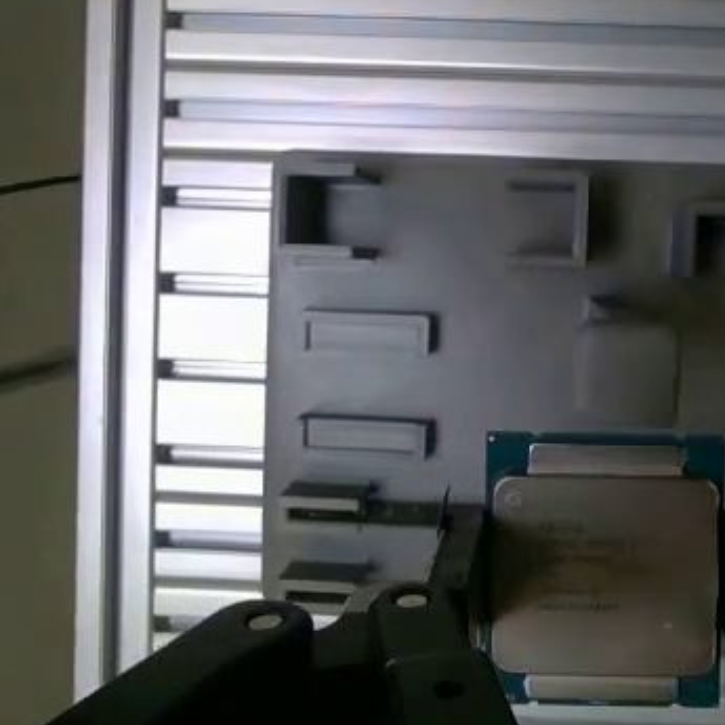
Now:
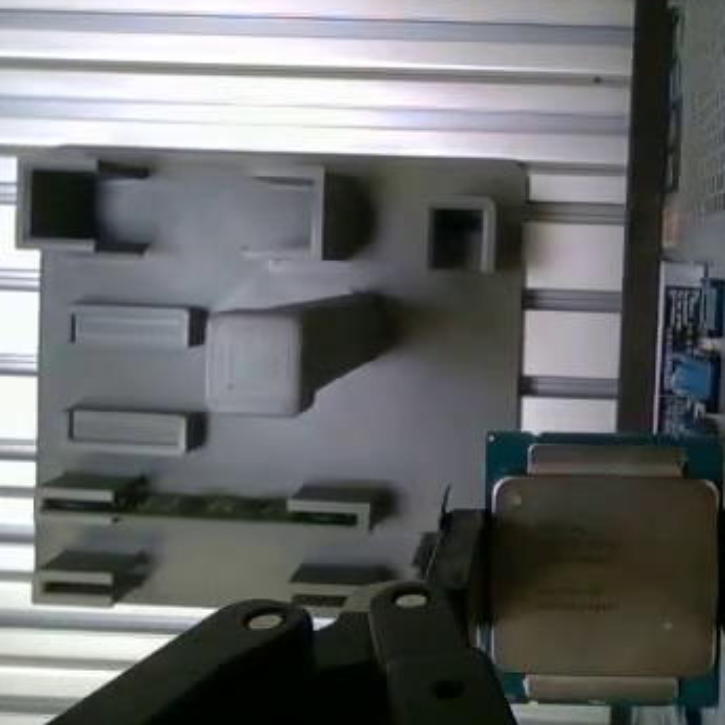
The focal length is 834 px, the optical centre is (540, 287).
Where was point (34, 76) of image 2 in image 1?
[261, 80]
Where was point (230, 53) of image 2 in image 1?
[461, 57]
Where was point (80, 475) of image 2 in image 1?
[313, 484]
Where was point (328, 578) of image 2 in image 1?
hidden
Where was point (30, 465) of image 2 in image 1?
[256, 473]
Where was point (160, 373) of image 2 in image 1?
[395, 380]
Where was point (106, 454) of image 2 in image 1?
[341, 463]
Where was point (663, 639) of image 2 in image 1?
moved
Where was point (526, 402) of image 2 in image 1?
out of view
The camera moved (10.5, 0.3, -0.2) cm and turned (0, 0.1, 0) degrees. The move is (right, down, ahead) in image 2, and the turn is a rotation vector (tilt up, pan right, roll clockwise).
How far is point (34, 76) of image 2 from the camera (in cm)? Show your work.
In image 1: (261, 80)
Lens distortion: small
Without the rotation = (261, 80) rotated by (0, -0.1, 0) degrees = (259, 80)
Disparity in x = 259 - 34 = 225 px
Pixels from centre = 259 - 540 = -281 px
Depth = (focal length * move right - pixels from centre * move ahead) / disparity = (834 * 10.5 - (-281) * (-0.2)) / 225 = (8757 - 56.2) / 225 = 8700.8 / 225 = 38.7 cm
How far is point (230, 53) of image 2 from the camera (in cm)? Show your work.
In image 1: (461, 57)
Lens distortion: small
Without the rotation = (461, 57) rotated by (0, -0.1, 0) degrees = (460, 57)
Disparity in x = 460 - 230 = 230 px
Pixels from centre = 460 - 540 = -80 px
Depth = (focal length * move right - pixels from centre * move ahead) / disparity = (834 * 10.5 - (-80) * (-0.2)) / 230 = (8757 - 16) / 230 = 8741 / 230 = 38.0 cm
